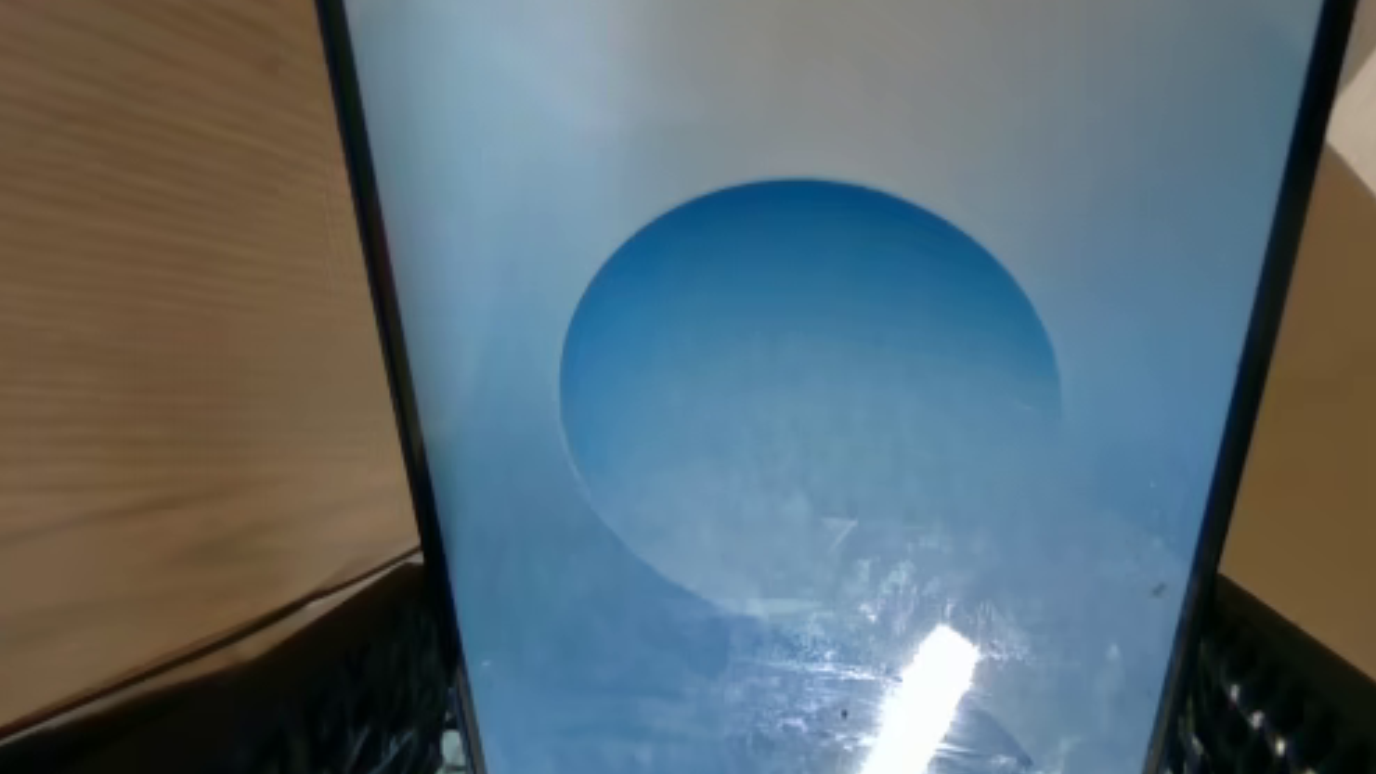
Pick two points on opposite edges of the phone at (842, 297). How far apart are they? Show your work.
True span ≈ 7.4 cm
Edges: (377, 297), (1282, 297)
Span in the image = 1282 - 377 = 905 px
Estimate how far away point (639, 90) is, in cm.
6.8
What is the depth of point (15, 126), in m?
0.130
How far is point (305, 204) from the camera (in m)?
0.178
